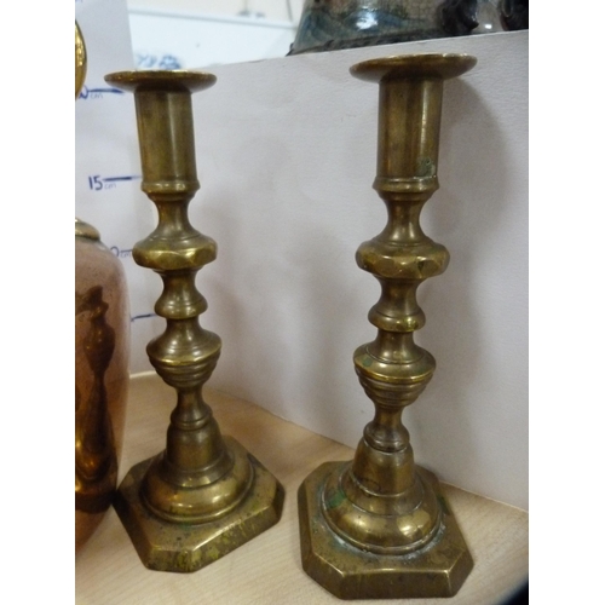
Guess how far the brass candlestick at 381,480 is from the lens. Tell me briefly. Estimated at 319 millimeters.
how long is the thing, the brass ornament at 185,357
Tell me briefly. About 202 millimeters, I think.
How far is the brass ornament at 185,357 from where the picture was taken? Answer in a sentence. It's about 318 millimeters away.
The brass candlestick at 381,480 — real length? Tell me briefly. Around 208 millimeters, longest side.
